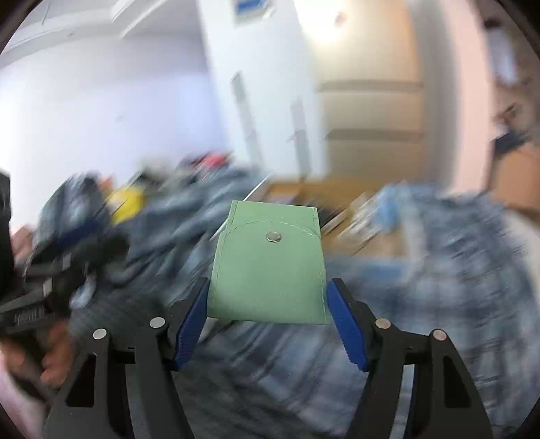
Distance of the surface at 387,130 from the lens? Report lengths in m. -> Around 0.848 meters.
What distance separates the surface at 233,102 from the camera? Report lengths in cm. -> Around 159.0 centimeters.
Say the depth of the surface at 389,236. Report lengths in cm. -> Around 24.3 centimeters.
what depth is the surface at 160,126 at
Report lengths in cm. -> Around 245.1 centimeters.
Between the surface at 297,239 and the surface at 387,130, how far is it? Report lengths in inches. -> Around 39.2 inches.
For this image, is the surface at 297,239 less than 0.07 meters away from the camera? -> No.
